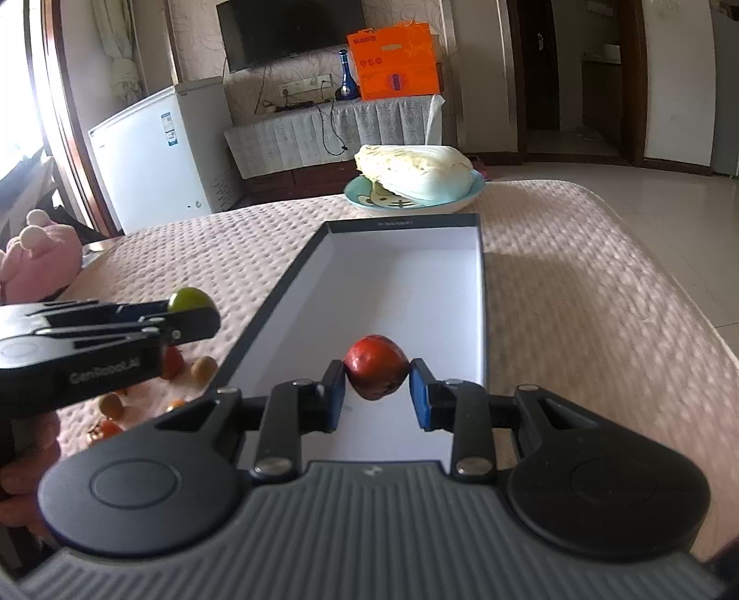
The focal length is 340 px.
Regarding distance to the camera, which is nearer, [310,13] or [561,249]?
[561,249]

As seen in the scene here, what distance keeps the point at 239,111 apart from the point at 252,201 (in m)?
0.697

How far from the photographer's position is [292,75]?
1.877m

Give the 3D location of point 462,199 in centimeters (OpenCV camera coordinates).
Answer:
(11.5, -11.0, 43.2)

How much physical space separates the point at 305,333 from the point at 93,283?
19.47 inches

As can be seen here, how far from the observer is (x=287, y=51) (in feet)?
5.650

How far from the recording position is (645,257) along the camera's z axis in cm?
30.5

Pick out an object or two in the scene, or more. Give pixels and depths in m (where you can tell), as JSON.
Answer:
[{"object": "red fruit", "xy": [376, 372], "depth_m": 0.137}, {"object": "pink plush toy", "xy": [37, 262]}, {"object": "box", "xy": [396, 277], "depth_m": 0.346}, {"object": "green tomato", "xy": [186, 298], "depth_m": 0.193}]

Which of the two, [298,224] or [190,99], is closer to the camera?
[298,224]

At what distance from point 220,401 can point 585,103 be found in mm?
3713

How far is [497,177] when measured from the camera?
1.876 m

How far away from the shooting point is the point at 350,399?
23.3 cm

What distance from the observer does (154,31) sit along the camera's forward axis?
1610mm

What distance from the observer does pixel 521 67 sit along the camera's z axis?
1.661m

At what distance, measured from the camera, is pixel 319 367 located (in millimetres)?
264

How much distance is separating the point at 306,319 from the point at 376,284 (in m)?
0.078

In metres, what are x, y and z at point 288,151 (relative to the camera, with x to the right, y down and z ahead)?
(-0.484, -0.742, 1.789)

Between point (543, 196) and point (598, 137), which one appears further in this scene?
point (598, 137)
